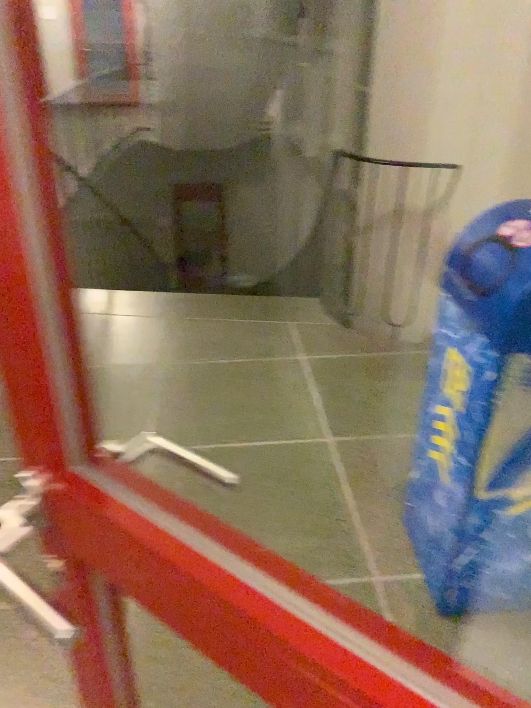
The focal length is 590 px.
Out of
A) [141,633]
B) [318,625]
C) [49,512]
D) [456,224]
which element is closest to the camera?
[318,625]

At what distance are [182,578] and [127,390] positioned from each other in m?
2.33

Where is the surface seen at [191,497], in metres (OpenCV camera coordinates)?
(-0.26, 0.54, 2.10)

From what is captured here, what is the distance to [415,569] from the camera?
6.05 ft

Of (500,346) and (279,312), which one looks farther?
(279,312)

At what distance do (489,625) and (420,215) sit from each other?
2261 mm

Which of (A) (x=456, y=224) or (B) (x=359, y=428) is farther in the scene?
(A) (x=456, y=224)

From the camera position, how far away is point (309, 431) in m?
2.43

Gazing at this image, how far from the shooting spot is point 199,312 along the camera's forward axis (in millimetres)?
3467

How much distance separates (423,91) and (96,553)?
3392 millimetres

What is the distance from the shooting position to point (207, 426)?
8.04 ft

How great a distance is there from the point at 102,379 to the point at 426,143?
7.07 ft

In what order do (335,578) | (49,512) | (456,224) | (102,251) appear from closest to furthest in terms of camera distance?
(49,512) → (335,578) → (456,224) → (102,251)

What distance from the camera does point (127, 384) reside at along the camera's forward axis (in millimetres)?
2730

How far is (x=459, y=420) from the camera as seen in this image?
156 cm

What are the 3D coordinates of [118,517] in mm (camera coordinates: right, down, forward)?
(-122, 143, 493)

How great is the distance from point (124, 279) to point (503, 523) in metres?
3.49

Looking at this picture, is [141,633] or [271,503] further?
[271,503]

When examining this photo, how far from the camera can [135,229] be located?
15.4 feet

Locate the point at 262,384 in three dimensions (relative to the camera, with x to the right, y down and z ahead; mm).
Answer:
(-8, 179, 2758)

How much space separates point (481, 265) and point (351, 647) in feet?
3.85

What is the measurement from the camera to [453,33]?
2854mm

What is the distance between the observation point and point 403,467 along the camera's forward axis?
2.22m
